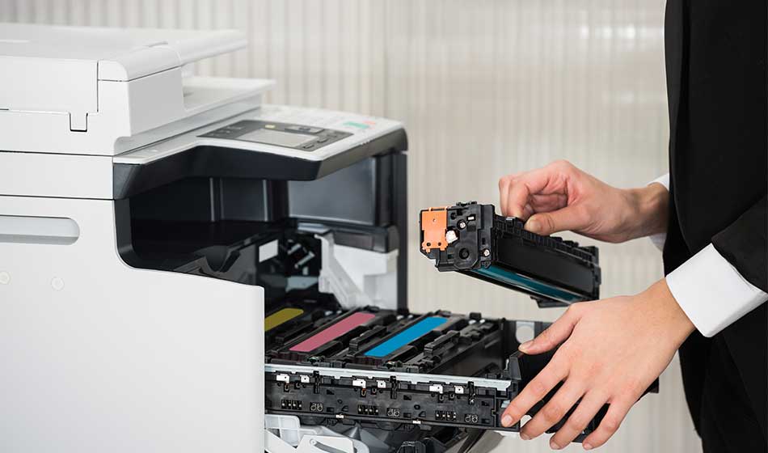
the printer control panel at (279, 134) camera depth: 6 feet
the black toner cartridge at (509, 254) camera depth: 5 feet
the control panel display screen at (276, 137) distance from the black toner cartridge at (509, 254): 1 foot
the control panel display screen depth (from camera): 6 feet
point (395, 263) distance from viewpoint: 6 feet
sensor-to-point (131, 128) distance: 5 feet
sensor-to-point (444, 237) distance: 5 feet
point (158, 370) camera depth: 5 feet
